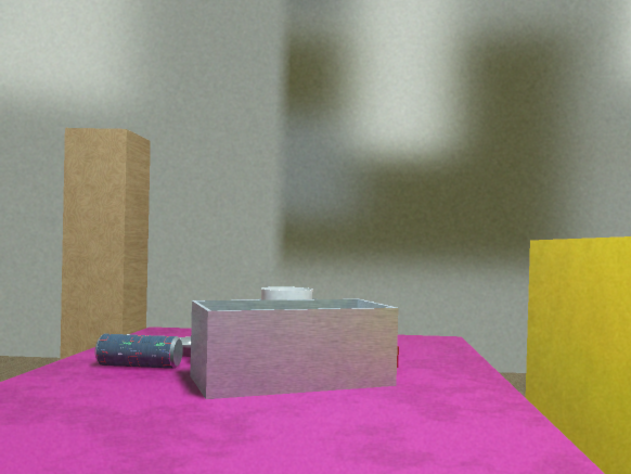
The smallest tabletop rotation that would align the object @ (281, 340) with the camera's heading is 71°.
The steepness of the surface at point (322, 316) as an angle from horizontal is 90°.
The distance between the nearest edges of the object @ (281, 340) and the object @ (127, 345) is 2.0 in.
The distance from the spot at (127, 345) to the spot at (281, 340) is 12.1 in.
